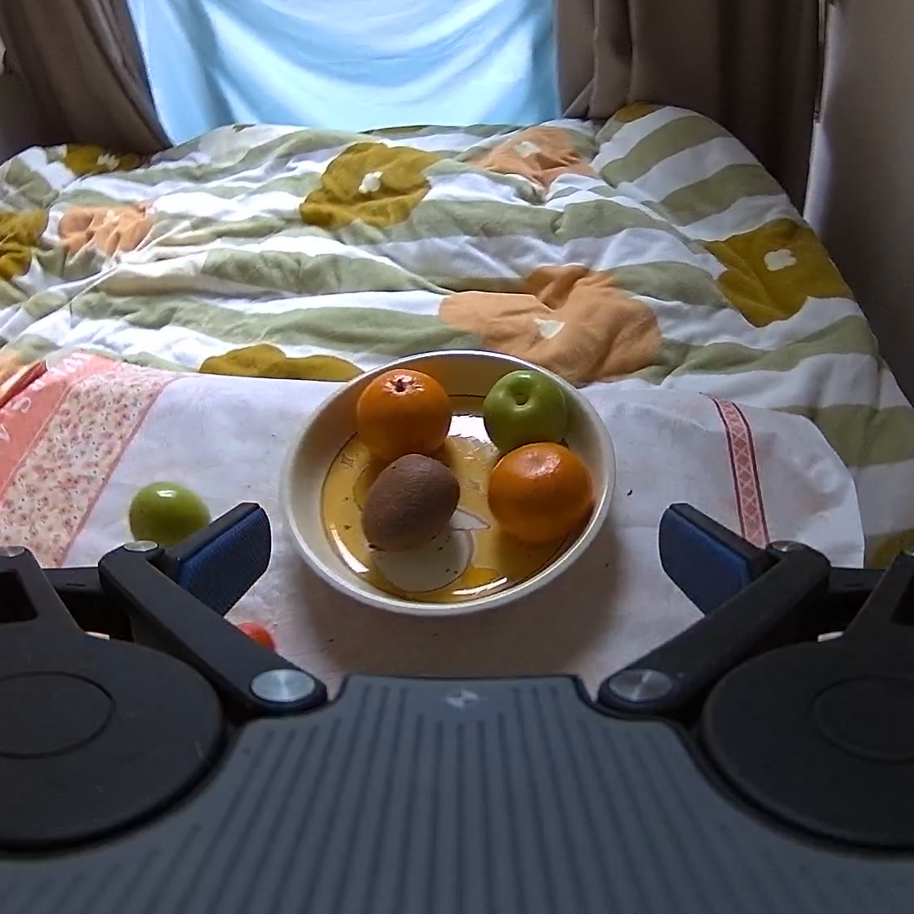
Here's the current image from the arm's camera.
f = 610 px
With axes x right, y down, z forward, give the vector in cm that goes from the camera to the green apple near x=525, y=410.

(4.0, 2.5, 35.9)

